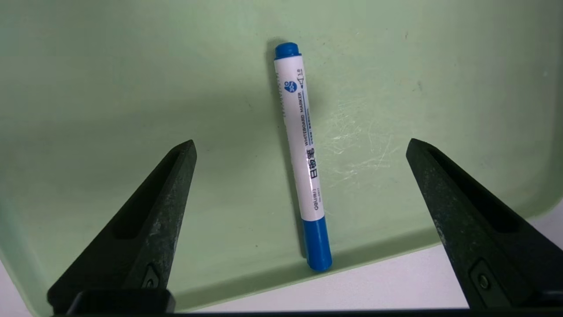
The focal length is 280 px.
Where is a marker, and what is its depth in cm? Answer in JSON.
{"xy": [288, 62], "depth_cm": 15.5}
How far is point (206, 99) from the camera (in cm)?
16.9
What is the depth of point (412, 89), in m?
0.184
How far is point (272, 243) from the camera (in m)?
0.198
